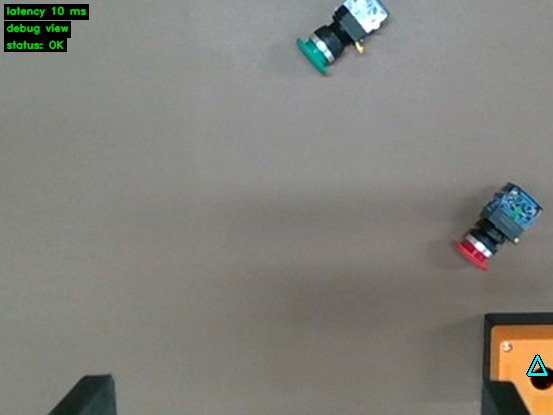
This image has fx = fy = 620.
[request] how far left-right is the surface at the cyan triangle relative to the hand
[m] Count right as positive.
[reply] 0.179
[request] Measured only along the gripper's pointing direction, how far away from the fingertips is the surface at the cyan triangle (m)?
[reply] 0.348
